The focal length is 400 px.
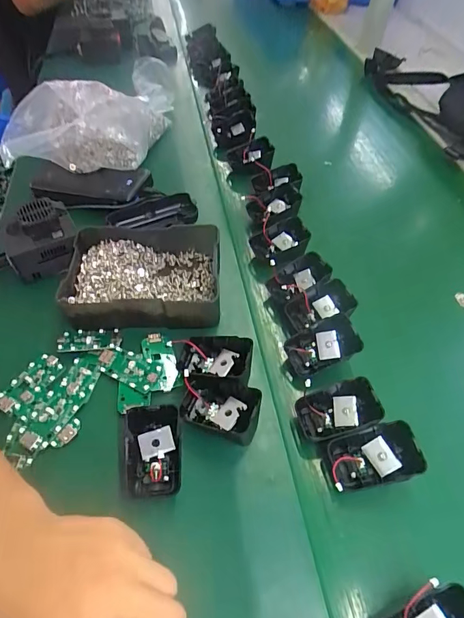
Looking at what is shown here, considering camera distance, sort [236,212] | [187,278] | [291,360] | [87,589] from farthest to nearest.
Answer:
[236,212], [187,278], [291,360], [87,589]

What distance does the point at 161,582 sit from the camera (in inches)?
9.75

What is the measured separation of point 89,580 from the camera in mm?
228

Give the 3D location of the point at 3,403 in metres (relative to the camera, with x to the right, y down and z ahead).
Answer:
(-0.209, 0.086, 0.367)

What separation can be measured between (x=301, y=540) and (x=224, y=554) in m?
0.06

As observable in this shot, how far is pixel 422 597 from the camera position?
265 millimetres

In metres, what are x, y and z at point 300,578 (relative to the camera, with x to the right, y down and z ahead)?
(0.050, 0.195, 0.291)

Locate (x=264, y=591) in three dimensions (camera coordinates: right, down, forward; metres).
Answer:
(0.023, 0.203, 0.288)

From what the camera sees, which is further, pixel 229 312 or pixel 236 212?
pixel 236 212

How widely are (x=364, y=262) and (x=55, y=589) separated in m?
0.73

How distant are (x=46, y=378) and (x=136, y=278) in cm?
13.6

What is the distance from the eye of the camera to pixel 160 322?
413 millimetres

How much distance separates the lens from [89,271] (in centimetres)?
42.9

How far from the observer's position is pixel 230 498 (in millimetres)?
321

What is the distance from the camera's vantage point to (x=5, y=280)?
0.45 m

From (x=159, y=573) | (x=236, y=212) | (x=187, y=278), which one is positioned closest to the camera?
(x=159, y=573)

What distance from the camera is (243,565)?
29.8cm

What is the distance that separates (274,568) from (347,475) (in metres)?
0.09

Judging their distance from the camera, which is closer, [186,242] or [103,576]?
[103,576]

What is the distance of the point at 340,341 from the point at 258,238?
173 millimetres

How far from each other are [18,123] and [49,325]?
235 millimetres

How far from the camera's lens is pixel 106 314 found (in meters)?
0.40

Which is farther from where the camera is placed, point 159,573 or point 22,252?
point 22,252
